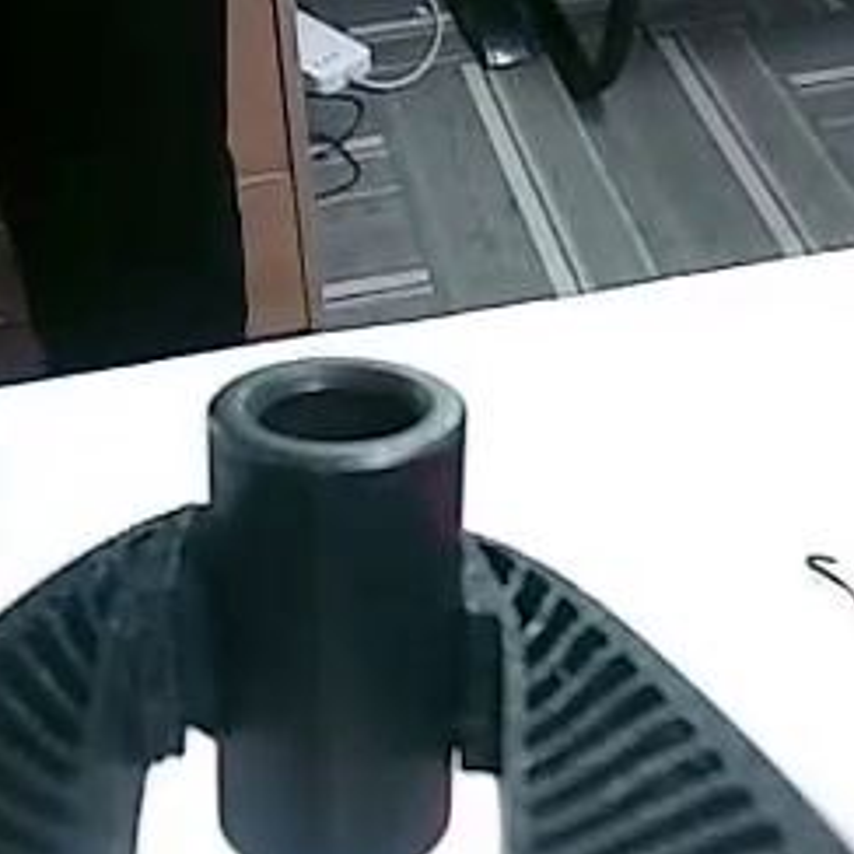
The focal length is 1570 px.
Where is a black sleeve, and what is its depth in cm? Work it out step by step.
Location: (337, 509)
Opposite edges: (215, 621), (463, 621)
Apparent span = 463 - 215 = 248 px
Real span ~ 2.1 cm
Depth = focal length * real span / apparent span = 1570 * 2.1 / 248 = 13.3 cm
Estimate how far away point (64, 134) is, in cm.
93.8
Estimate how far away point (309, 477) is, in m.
0.125
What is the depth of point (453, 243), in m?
1.503
